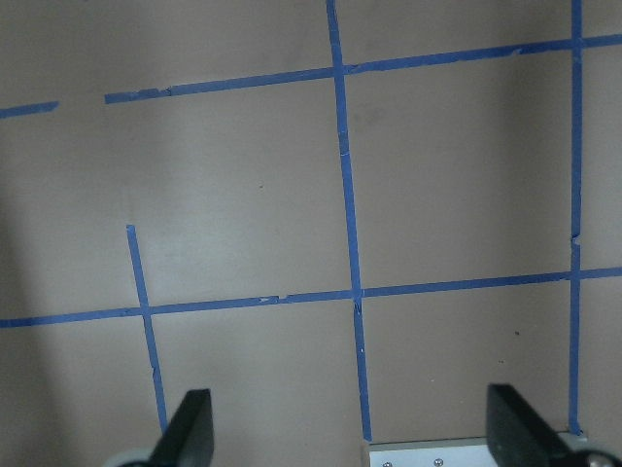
(1) What is the distance between the camera and the spot at pixel 566,290, in centimetres?
Solution: 49.7 cm
(2) What is the distance between the camera and the spot at pixel 266,227, in centimetres?
Solution: 50.0 cm
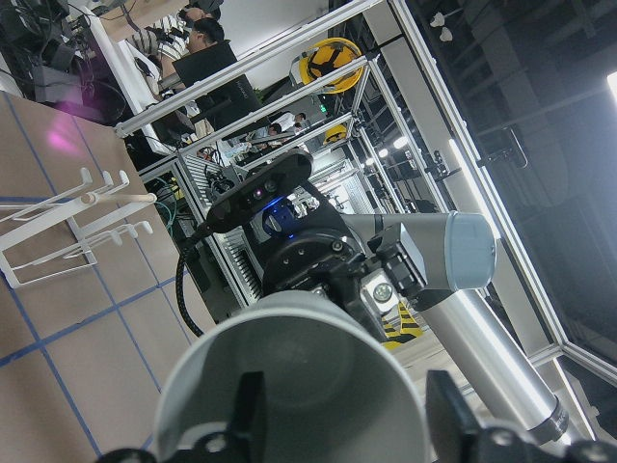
(3) What is the distance between the camera and the spot at pixel 382,314, in centimetres?
Solution: 21.8 cm
(4) What is the distance between the camera and the cup seen at 298,376, in centimetres?
Solution: 20.1 cm
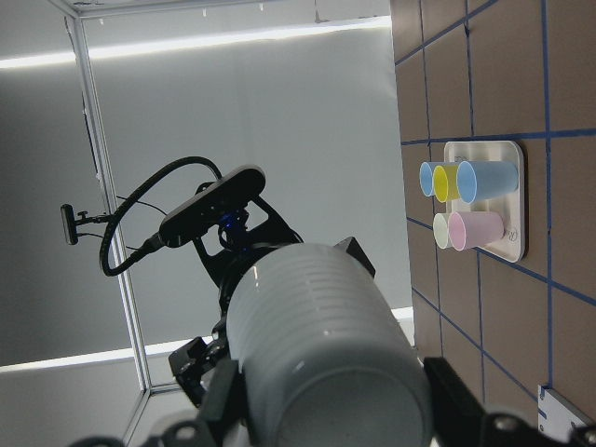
(5) What is the distance between the camera and the cup seen at 317,334, in centimetres?
Solution: 12.7 cm
(6) What is the distance between the camera and the spot at pixel 555,375, in centimetres?
Solution: 72.5 cm
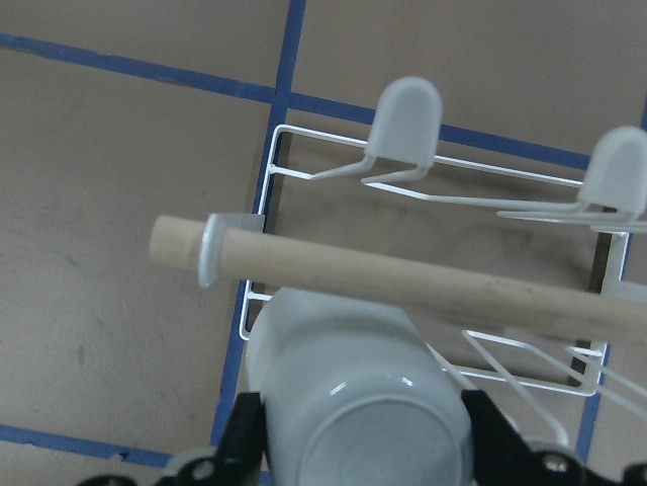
(7) What is the distance between the camera and the wooden dowel seen at 405,272, in centimetres?
Solution: 12.4 cm
(8) What is the distance between the camera and the spot at pixel 448,147, in centimetres?
Solution: 29.9 cm
